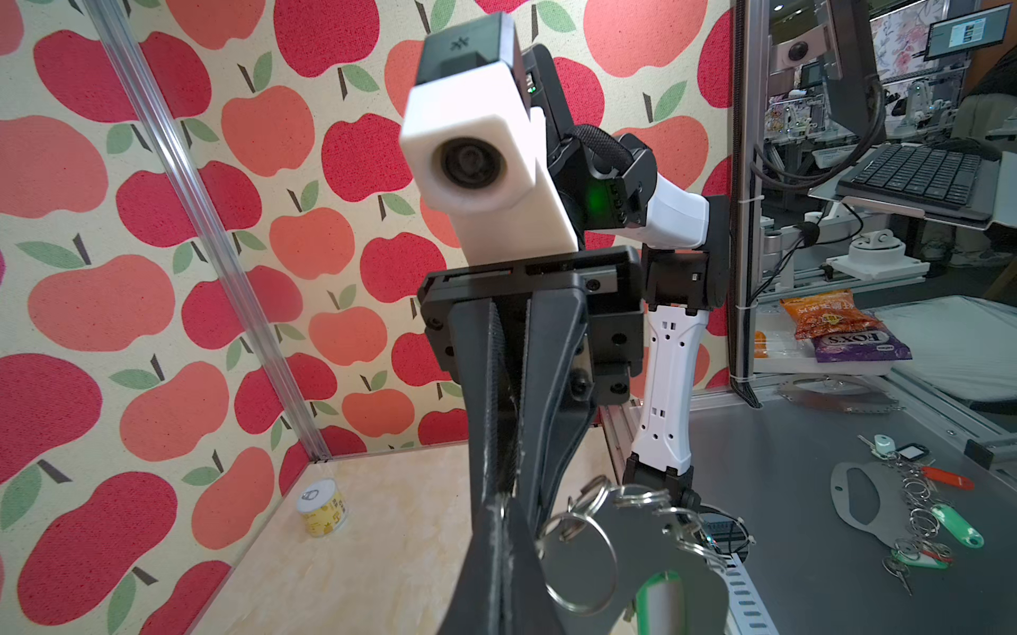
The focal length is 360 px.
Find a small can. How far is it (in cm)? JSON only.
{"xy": [319, 504], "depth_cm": 66.1}
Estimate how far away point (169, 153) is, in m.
0.677
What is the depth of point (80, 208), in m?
0.557
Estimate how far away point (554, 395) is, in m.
0.122
